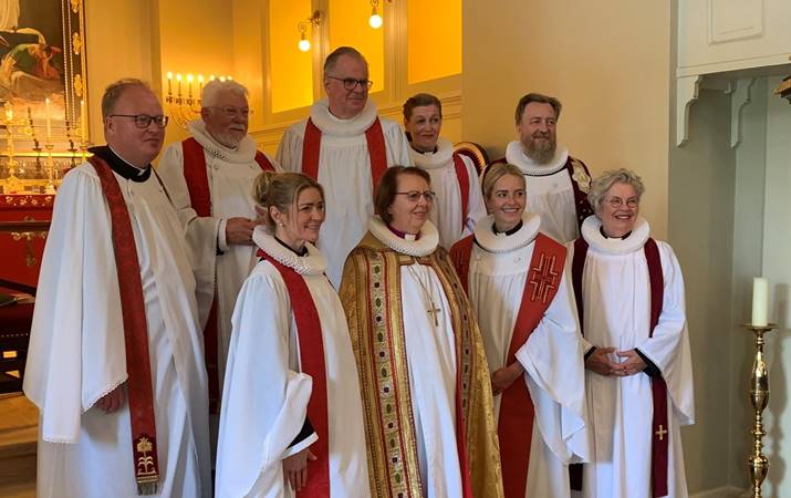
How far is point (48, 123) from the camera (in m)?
7.270
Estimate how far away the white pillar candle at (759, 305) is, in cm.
373.6
